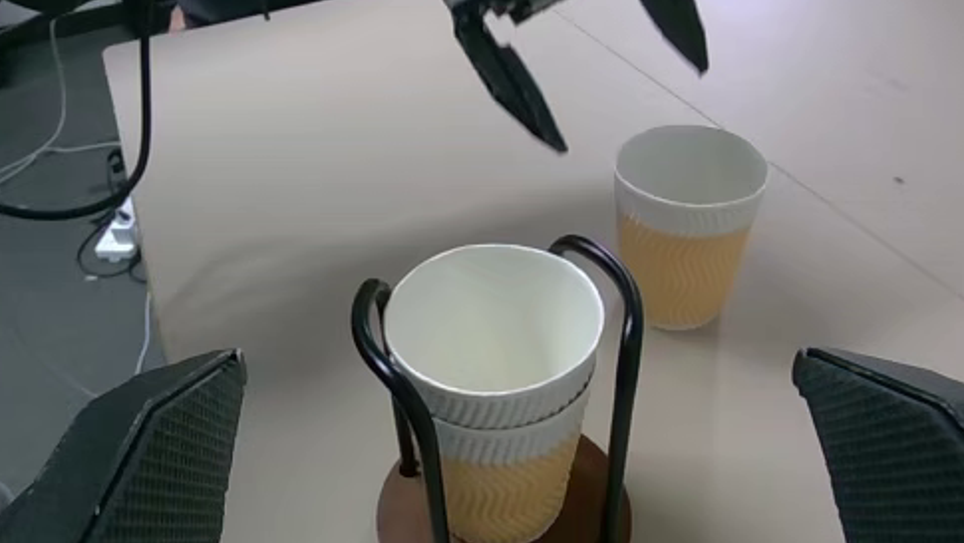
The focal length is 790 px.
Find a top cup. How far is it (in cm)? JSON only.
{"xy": [493, 327], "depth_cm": 29.1}
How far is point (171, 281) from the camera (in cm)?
45.7
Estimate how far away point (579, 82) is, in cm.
60.5
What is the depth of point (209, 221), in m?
0.499
